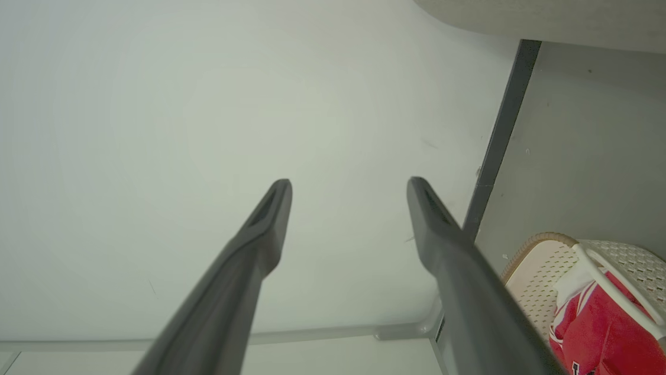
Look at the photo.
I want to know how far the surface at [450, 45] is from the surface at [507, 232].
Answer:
Around 43.4 cm
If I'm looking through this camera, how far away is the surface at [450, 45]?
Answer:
Around 52.3 cm
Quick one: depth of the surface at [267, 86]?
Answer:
Around 51.6 cm
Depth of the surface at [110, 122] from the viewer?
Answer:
Around 51.1 cm
